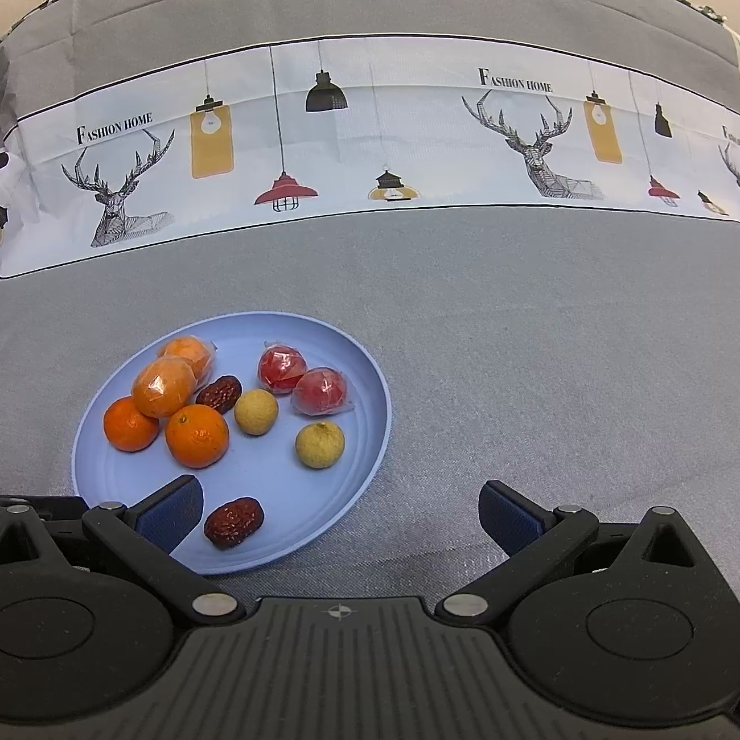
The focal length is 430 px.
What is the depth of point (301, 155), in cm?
51.9
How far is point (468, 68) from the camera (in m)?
0.49
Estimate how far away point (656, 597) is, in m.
0.05
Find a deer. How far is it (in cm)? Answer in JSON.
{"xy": [551, 186], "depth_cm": 51.1}
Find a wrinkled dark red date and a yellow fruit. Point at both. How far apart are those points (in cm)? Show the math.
Wrinkled dark red date: pixel (235, 520), depth ≈ 19.8 cm
Yellow fruit: pixel (258, 407), depth ≈ 24.7 cm
Offset across the image ≈ 5.4 cm
Depth offset = 24.7 - 19.8 = 4.9 cm
Straight-line distance = √(offset across the image² + depth offset²) = √(5.4² + 4.9²) = 7.3 cm
